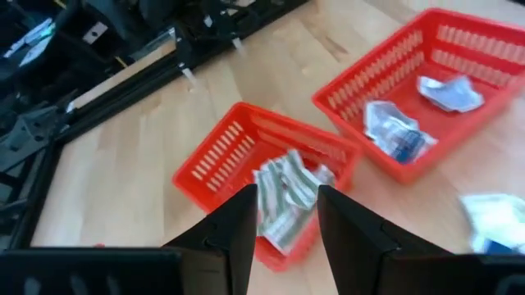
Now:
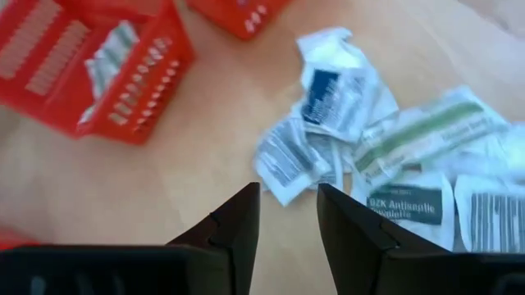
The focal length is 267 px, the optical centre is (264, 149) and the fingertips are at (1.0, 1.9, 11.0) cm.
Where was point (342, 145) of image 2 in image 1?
out of view
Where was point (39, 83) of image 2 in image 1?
[214, 182]
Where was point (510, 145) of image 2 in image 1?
out of view
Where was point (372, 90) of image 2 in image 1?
out of view
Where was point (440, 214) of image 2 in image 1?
out of view
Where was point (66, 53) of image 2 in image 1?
[236, 161]
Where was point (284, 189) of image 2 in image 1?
out of view
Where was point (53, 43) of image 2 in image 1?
[230, 153]
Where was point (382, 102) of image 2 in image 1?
out of view
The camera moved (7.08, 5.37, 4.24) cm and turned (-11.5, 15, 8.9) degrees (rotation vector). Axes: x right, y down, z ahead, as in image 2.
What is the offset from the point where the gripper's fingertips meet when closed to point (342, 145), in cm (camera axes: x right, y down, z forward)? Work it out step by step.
In image 1: out of view, so can't triangulate
Estimated depth ~ 16.0 cm
Right of the camera = (x - centre x) * depth / focal length = (342 - 264) * 16.0 / 267 = 4.7 cm
Down from the camera = (y - centre y) * depth / focal length = (145 - 149) * 16.0 / 267 = -0.2 cm
Offset = (right, down, depth) - fingertips = (4.7, -0.2, 16.0) - (1.0, 1.9, 11.0) = (3.7, -2.1, 5.0) cm
Between the fingers? no
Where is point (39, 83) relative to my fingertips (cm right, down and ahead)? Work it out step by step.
In image 1: (214, 182)
Lens distortion: small
Corrected for the turn = (214, 182) rotated by (11.5, -15, -8.9) degrees = (139, 142)
Parallax in x = 139 - 39 = 100 px
Pixels from centre = 139 - 264 = -125 px
Depth = (focal length * move right - pixels from centre * move ahead) / parallax = (267 * 7.08 - (-125) * 4.24) / 100 = (1890.36 - (-530)) / 100 = 2420.36 / 100 = 24.2 cm
Right of the camera ~ -20.7 cm
Down from the camera ~ -6.1 cm
Offset = (right, down, depth) - fingertips = (-20.7, -6.1, 24.2) - (1.0, 1.9, 11.0) = (-21.7, -8.0, 13.2) cm
Between the fingers? no
